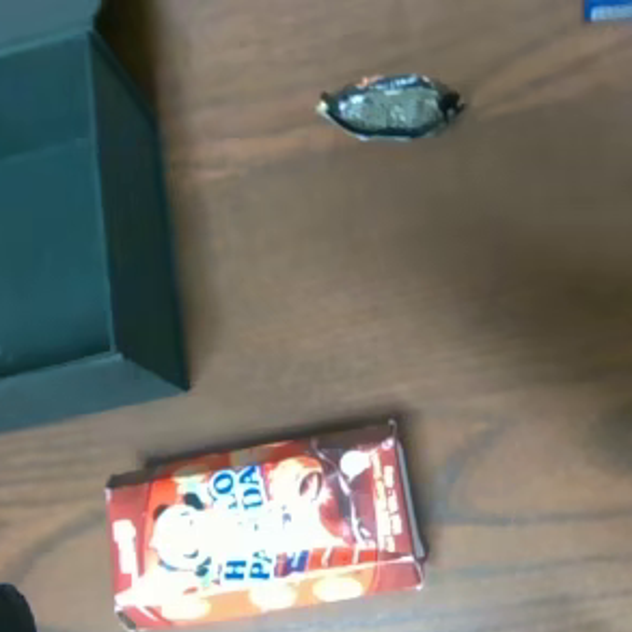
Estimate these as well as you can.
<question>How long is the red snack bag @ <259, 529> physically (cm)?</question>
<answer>Approximately 13.9 cm</answer>
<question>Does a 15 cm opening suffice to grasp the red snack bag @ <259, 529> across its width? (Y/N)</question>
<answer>Y</answer>
